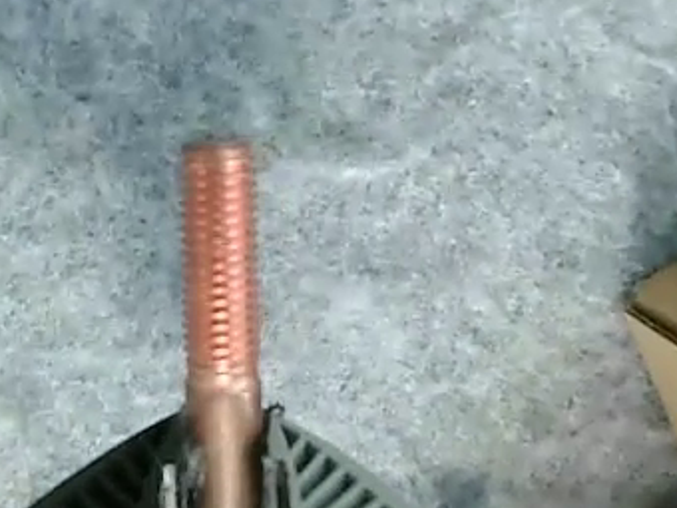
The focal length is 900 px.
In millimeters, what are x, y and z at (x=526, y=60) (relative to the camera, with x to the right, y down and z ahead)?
(31, -32, 160)

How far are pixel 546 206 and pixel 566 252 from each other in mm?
10

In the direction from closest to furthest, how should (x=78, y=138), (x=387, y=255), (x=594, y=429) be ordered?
(x=78, y=138)
(x=387, y=255)
(x=594, y=429)

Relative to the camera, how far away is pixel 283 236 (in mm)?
157

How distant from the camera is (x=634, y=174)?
17.2 centimetres

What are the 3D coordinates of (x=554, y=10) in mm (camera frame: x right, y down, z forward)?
(36, -40, 159)

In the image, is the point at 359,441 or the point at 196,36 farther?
the point at 359,441

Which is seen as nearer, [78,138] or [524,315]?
[78,138]

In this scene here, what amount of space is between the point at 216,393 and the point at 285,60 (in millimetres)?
59

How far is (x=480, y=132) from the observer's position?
0.162m

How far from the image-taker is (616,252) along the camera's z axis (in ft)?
0.575

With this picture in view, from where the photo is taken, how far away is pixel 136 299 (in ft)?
0.500

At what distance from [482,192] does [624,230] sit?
1.16 inches

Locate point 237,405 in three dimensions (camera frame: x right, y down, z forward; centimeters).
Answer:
(-1.3, 2.0, 12.0)

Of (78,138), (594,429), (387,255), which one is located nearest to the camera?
(78,138)

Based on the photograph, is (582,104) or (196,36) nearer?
(196,36)

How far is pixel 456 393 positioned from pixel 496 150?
46 mm

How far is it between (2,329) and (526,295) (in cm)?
9.5

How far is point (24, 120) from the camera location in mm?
140

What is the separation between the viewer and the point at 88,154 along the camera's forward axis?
0.472 feet

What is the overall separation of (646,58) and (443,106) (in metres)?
0.037

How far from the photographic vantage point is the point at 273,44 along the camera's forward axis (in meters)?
0.148

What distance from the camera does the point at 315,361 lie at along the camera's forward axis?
0.541 feet
